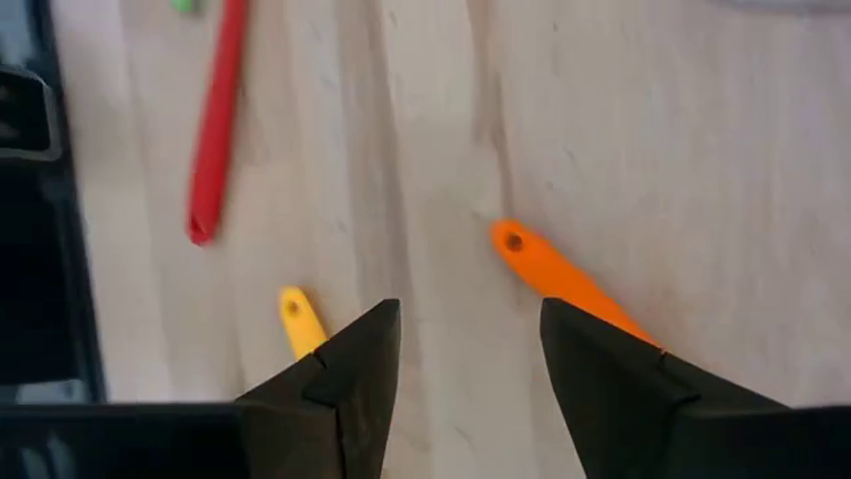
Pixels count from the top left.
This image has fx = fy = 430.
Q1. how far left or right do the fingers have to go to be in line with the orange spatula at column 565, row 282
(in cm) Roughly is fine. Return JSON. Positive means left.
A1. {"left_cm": -5}

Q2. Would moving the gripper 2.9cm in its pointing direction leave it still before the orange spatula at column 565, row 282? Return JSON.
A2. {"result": true}

